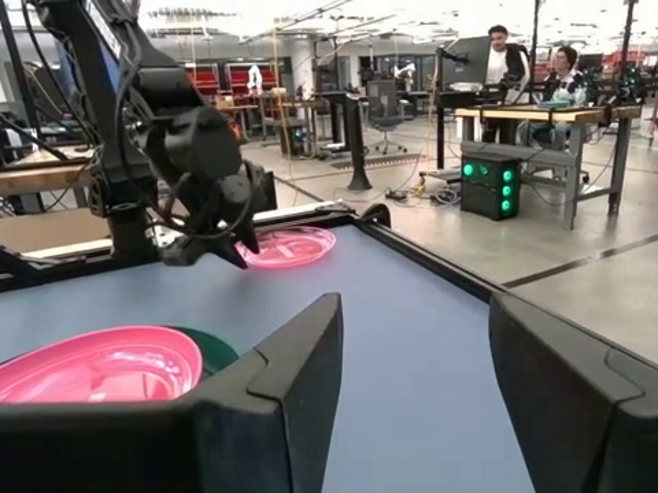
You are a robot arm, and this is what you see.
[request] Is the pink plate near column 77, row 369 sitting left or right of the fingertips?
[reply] Left
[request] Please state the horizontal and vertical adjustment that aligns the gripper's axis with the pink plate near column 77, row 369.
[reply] Left: 25.9 cm / down: 17.2 cm
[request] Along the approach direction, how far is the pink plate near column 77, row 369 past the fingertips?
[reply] 21.5 cm
